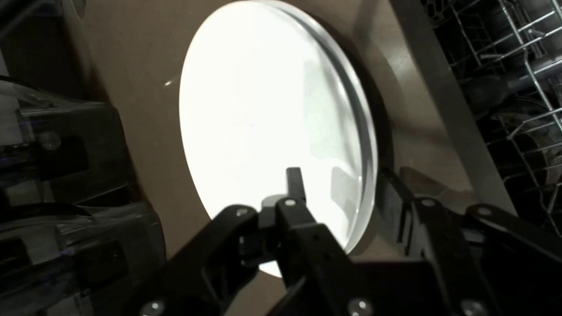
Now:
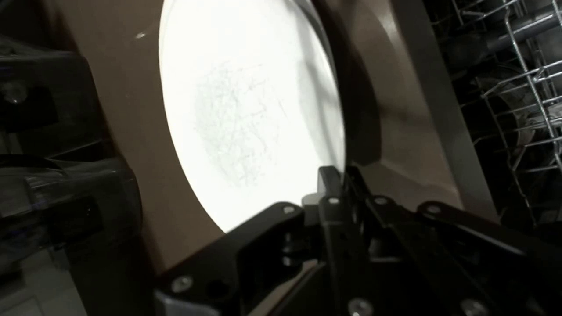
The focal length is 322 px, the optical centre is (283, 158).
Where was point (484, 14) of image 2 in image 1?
[501, 55]
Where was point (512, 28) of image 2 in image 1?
[532, 68]
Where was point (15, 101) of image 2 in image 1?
[50, 149]
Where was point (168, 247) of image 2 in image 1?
hidden
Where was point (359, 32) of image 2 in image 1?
[387, 90]
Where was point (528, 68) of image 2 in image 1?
[553, 107]
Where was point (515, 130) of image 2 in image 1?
[545, 168]
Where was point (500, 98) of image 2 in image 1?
[526, 136]
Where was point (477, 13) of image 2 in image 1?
[495, 55]
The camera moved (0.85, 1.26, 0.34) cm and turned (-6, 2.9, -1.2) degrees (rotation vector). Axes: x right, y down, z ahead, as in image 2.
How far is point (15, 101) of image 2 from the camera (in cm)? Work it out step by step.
Match in image 1: (50, 149)
Lens distortion: small
Corrected for the turn = (50, 149) rotated by (6, -2.9, 1.2) degrees = (22, 109)
Parallax in y = 109 − 101 = 8 px, too small to triangulate
Depth by eye ≈ 45.3 cm
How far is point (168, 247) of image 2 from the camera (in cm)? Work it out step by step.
Match in image 1: hidden, so can't triangulate
Depth by eye ≈ 48.4 cm
